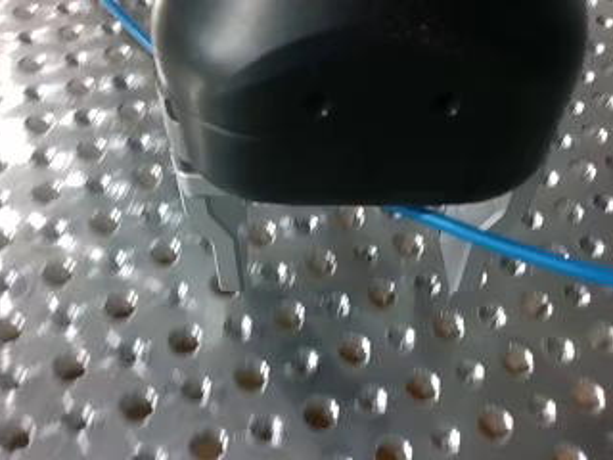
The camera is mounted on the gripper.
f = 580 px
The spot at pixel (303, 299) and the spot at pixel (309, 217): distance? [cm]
3 cm.
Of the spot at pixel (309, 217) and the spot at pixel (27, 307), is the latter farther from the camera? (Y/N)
N.
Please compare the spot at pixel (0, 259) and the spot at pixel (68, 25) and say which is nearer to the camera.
The spot at pixel (0, 259).
